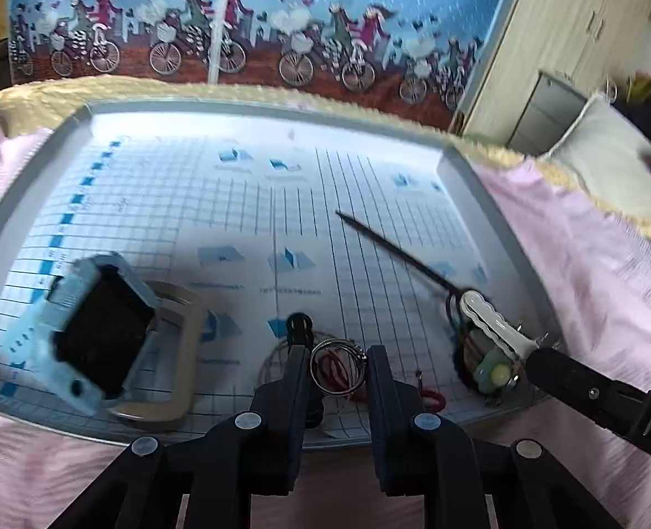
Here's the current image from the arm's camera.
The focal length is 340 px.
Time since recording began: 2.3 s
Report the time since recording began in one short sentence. The time since recording began is 2.3 s.
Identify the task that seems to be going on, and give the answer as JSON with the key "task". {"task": "picking up a metal ring with a gripper"}
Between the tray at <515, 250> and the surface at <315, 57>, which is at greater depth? The surface at <315, 57>
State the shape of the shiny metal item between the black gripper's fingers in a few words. A round ring
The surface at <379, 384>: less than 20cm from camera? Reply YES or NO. YES
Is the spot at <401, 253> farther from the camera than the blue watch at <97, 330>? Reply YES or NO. YES
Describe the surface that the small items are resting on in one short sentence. The items rest on a whitish board with a grid pattern and a raised grey rim.
